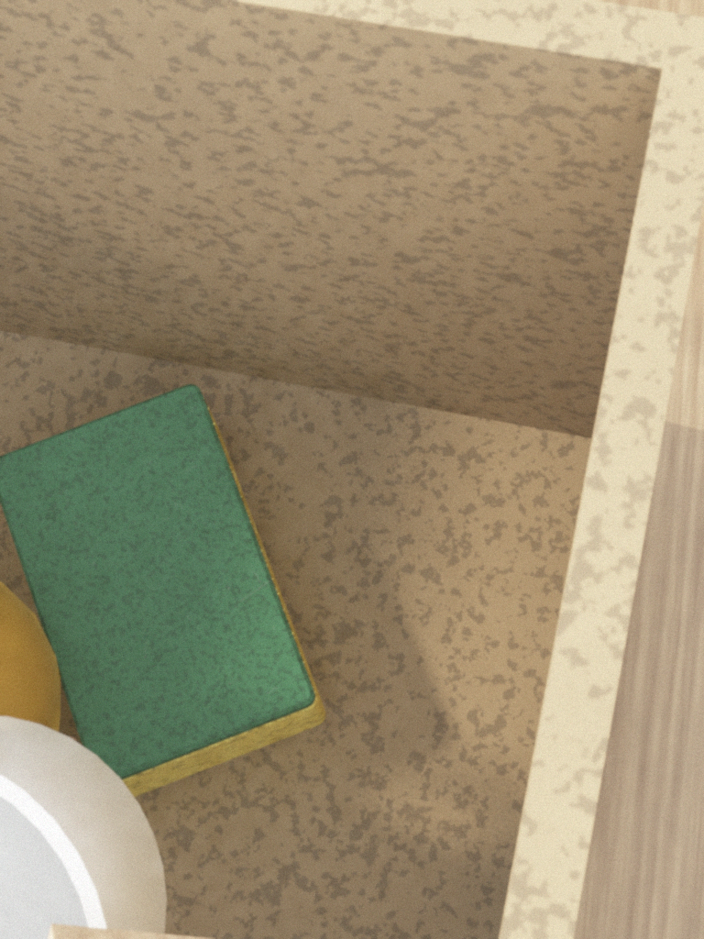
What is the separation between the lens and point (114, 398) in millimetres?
535

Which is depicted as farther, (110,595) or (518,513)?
(518,513)

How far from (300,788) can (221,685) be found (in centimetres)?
4.7

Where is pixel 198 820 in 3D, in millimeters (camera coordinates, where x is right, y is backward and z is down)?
(-41, -502, 93)

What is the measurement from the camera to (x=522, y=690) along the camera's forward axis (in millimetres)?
505

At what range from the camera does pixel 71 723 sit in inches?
20.11

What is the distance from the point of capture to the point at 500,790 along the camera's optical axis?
498mm

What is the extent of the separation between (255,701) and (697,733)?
0.121m

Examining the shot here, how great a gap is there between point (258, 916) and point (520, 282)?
7.28 inches

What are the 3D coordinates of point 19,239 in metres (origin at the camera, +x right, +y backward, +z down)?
(-0.081, -0.464, -0.056)

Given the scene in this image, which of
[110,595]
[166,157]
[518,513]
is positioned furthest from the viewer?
[518,513]

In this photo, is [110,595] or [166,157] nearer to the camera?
[166,157]

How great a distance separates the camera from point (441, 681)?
50.7 centimetres

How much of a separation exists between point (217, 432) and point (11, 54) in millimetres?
158

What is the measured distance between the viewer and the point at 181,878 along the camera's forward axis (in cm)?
49.8

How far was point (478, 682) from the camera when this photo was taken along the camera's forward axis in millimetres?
506

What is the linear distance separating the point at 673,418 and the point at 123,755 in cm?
17.8

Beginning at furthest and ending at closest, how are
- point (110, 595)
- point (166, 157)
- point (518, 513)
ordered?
point (518, 513) > point (110, 595) > point (166, 157)

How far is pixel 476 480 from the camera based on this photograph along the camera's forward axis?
20.52 inches

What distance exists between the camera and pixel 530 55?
319 mm

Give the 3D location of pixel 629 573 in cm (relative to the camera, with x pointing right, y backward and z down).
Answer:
(4.3, -29.1, 1.6)

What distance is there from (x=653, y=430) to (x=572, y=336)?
15.2cm
